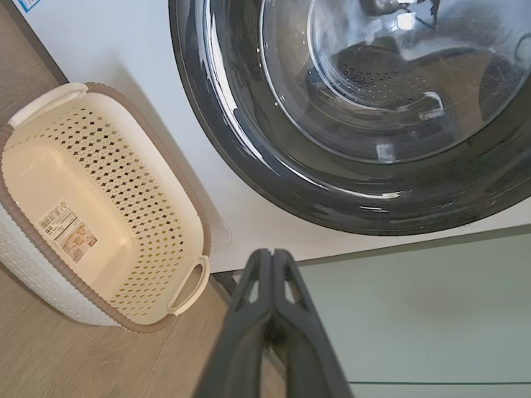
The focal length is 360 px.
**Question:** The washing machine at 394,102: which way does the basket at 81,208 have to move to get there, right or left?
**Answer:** right

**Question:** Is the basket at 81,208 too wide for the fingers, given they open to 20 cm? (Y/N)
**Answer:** Y

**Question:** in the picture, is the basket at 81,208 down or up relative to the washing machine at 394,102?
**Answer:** down

